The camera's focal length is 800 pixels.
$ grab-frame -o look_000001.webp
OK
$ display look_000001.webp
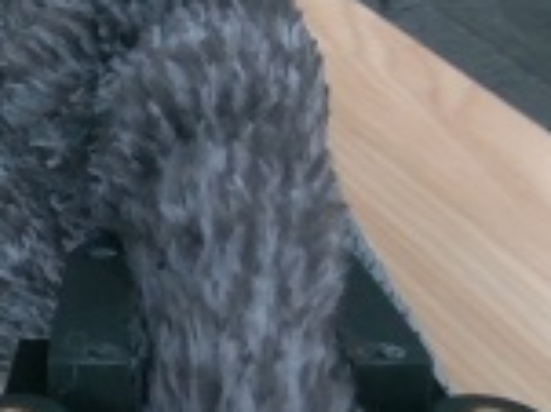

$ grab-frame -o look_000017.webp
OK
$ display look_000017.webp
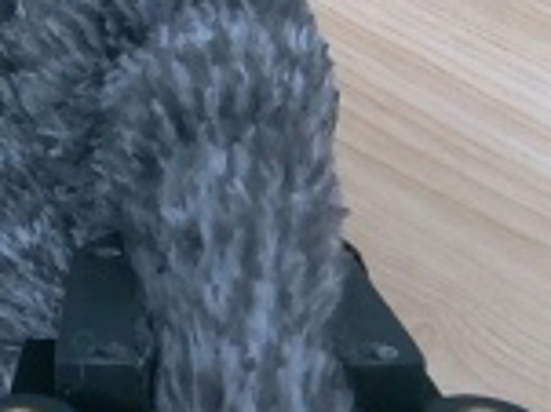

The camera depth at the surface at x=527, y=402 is 0.27 m.
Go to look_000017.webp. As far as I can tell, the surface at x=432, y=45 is 0.34 m from the camera.
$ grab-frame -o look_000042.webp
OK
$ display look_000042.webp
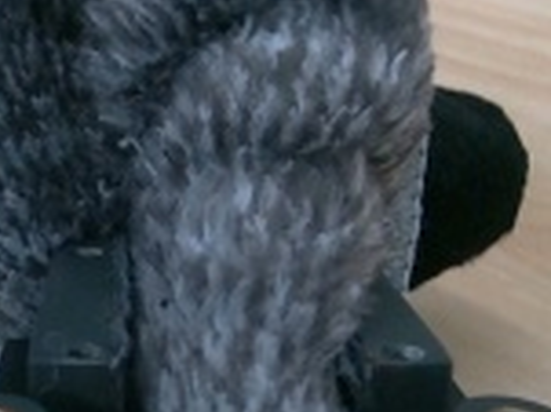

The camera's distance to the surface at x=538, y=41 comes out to 0.29 m.
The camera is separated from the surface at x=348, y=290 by 0.08 m.
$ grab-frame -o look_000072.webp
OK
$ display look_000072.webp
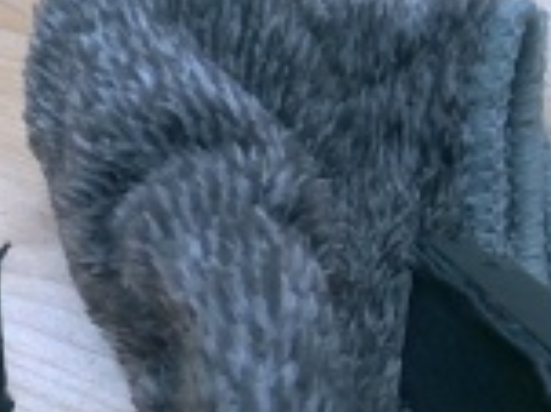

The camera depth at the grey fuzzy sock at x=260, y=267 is 0.08 m.
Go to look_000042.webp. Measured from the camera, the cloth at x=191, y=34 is 0.09 m away.
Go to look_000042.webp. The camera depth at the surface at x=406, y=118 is 0.09 m.
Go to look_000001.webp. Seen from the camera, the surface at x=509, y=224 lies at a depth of 0.32 m.
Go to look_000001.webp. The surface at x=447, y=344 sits 0.29 m from the camera.
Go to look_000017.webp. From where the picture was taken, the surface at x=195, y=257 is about 0.08 m away.
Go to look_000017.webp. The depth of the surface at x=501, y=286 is 0.29 m.
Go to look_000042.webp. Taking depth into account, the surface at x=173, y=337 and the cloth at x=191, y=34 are 0.03 m apart.
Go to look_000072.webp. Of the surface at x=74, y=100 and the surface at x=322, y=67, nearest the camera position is the surface at x=74, y=100.
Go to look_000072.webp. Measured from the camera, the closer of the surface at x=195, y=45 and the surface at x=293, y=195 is the surface at x=293, y=195.
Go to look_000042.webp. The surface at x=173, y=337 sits 0.08 m from the camera.
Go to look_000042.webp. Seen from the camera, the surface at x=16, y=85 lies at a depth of 0.09 m.
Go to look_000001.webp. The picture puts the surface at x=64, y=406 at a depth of 0.07 m.
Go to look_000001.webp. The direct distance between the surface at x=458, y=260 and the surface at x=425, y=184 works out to 0.03 m.
